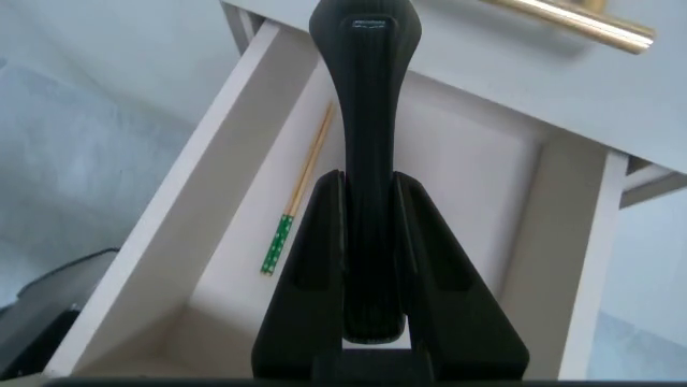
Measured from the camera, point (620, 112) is 26 centimetres away.
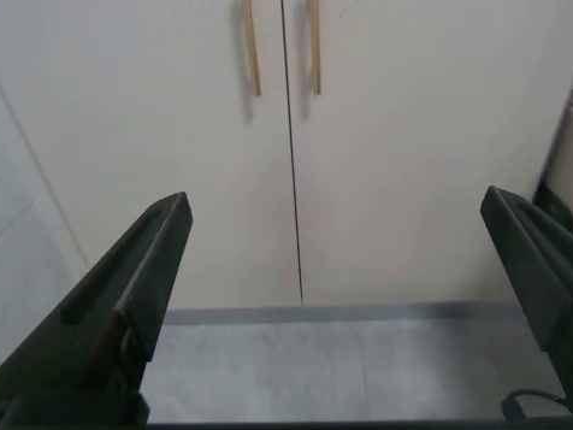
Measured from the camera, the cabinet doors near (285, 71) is 55 centimetres away.
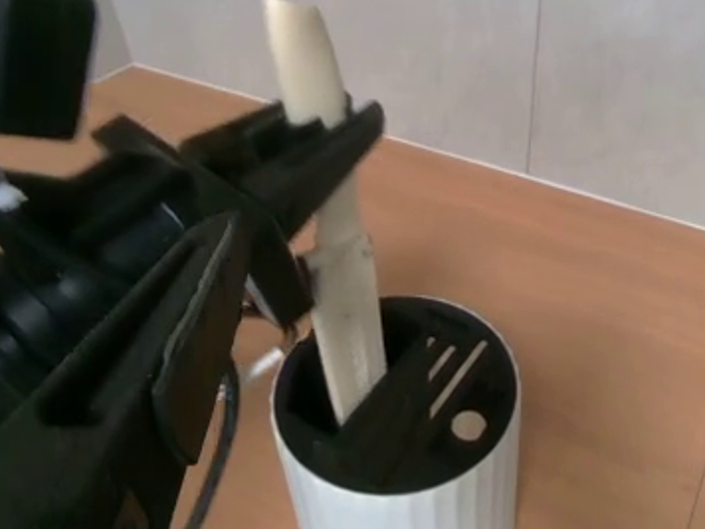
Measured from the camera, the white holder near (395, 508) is 35 centimetres away.
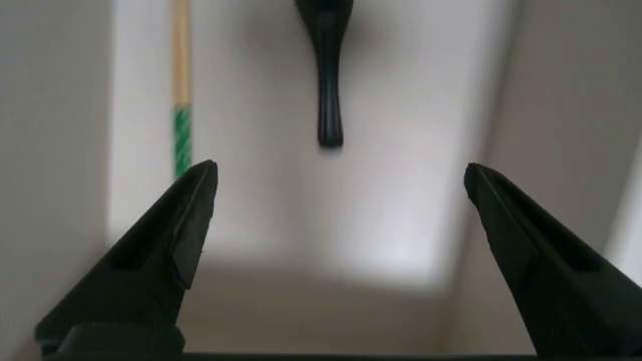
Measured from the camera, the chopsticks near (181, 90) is 29 centimetres away.
